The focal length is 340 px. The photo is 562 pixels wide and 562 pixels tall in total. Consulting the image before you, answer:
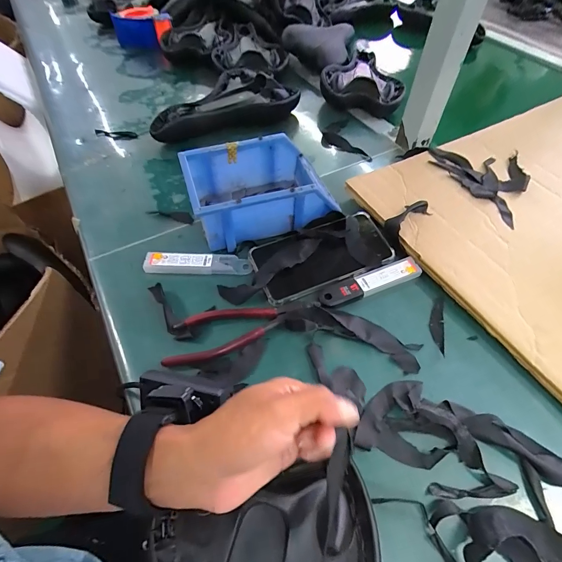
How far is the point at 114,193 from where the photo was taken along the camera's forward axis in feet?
1.687

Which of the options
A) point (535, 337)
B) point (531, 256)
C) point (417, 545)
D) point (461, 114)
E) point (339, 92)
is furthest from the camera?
point (461, 114)

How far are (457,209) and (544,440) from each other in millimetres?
286

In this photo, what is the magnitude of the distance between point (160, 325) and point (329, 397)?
227 millimetres

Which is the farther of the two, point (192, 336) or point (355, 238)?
point (355, 238)

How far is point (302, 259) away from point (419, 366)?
0.170 metres

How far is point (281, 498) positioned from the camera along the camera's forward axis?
0.230m

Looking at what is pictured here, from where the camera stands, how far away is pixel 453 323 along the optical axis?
37.1 cm

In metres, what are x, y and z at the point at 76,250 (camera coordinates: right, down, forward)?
(-0.439, -0.066, 0.724)

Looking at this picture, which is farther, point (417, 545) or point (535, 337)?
point (535, 337)

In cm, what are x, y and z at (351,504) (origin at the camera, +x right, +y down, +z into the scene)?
(5.1, 16.2, 24.5)

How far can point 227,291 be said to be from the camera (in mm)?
385

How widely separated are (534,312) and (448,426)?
6.68 inches

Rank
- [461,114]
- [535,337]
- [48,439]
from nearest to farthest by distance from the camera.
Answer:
1. [48,439]
2. [535,337]
3. [461,114]

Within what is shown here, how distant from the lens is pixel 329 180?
52.9cm

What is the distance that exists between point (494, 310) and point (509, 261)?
0.081 m

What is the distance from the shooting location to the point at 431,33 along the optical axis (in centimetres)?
44.7

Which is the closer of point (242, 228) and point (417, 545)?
point (417, 545)

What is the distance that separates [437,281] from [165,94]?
62.5 cm

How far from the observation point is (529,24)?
36.42 inches

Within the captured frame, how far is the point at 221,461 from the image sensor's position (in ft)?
0.648

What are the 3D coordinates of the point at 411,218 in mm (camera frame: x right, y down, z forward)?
(169, -80, 438)

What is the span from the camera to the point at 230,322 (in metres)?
0.366
